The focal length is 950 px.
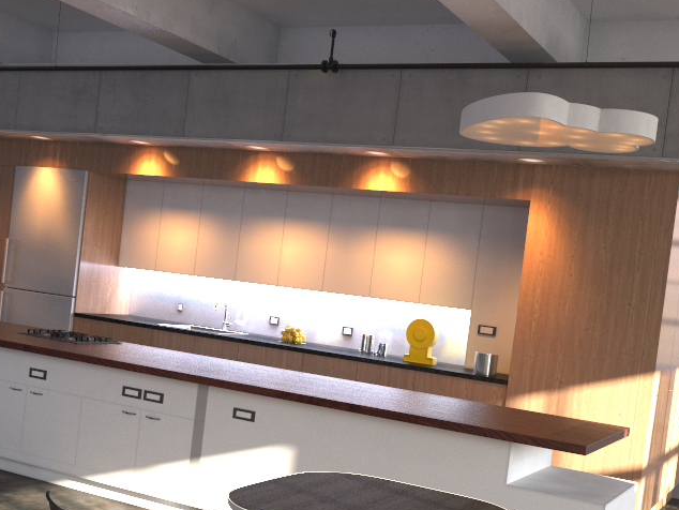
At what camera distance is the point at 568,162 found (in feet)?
23.0

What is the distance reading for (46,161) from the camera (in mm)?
9683

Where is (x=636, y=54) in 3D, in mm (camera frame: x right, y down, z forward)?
(2343, -1578, 7568)

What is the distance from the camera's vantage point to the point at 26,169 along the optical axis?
973 centimetres

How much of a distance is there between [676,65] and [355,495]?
4.37 m

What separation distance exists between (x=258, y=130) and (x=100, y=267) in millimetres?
2698

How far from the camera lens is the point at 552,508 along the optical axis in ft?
16.1

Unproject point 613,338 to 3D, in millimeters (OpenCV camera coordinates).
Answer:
(2010, 610, 6903)

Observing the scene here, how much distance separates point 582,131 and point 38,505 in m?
4.07

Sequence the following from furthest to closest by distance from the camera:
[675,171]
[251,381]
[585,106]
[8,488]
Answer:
[675,171]
[8,488]
[251,381]
[585,106]

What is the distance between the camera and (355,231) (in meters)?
8.61

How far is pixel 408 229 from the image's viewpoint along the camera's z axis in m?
8.36

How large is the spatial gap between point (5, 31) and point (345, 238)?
4.27 meters

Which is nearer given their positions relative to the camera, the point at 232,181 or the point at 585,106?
the point at 585,106

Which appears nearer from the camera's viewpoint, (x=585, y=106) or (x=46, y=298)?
(x=585, y=106)

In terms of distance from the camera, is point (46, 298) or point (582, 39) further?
point (46, 298)

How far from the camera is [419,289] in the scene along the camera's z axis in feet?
27.1

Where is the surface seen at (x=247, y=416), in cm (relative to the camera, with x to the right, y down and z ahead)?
(-57, 100, 585)

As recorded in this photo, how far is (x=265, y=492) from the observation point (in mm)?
2998

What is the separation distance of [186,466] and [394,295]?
2.93 meters

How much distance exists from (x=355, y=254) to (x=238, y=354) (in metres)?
1.38

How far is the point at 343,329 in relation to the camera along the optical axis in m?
8.83

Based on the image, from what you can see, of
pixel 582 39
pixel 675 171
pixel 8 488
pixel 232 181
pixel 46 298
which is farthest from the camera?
pixel 46 298
